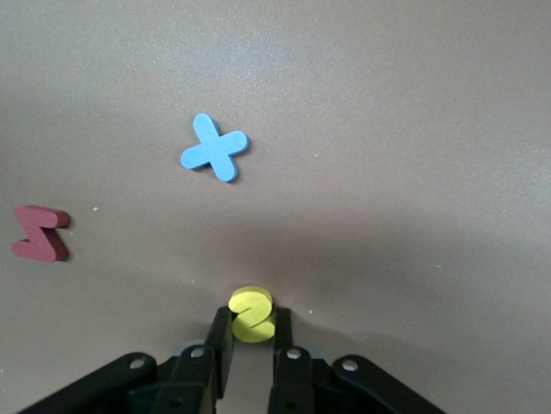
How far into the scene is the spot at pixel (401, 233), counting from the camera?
5.8 inches.
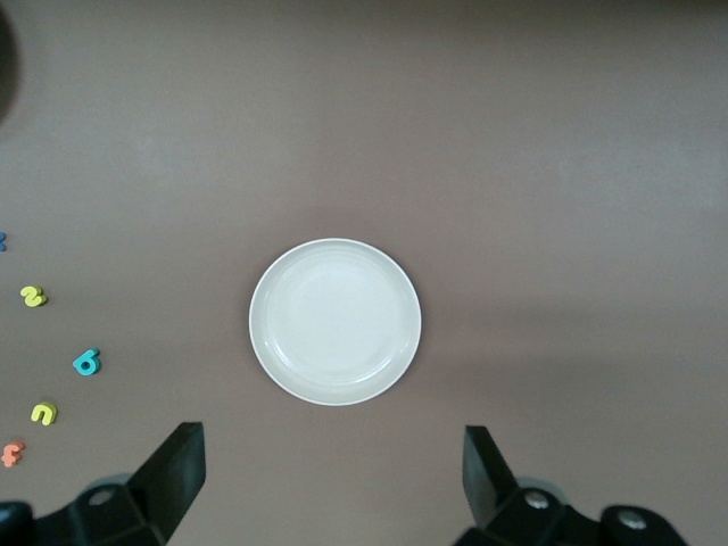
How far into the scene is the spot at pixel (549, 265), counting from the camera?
20.7 inches.
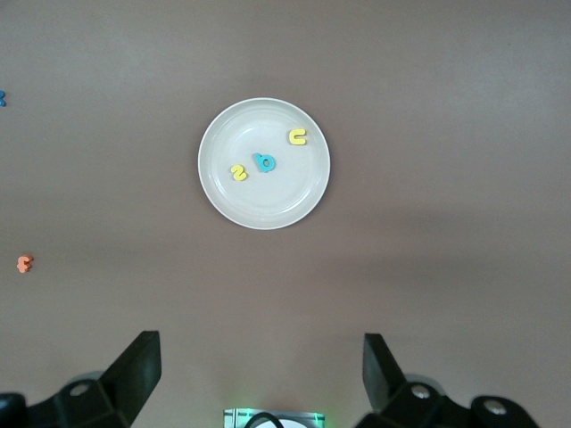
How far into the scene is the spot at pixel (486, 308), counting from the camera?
23.8 inches.
